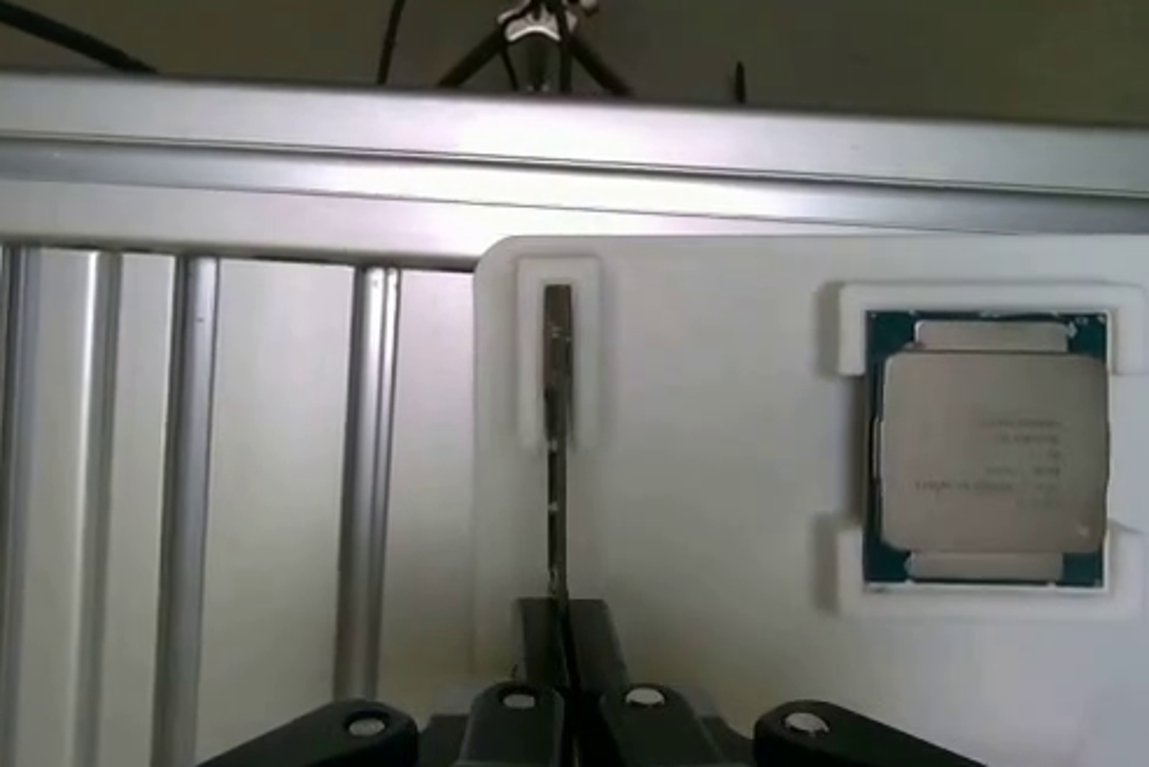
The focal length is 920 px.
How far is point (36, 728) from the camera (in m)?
0.20
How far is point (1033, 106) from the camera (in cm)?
102.4
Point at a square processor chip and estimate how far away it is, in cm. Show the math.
Location: (987, 402)
Opposite edges: (986, 583), (989, 315)
Size in pixels = √((989 − 986)² + (583 − 315)²) = 268 px
Real size ≈ 5.1 cm
Depth = focal length × real size ÷ size in pixels = 920 × 5.1 ÷ 268 = 17.5 cm
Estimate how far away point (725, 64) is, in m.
1.04
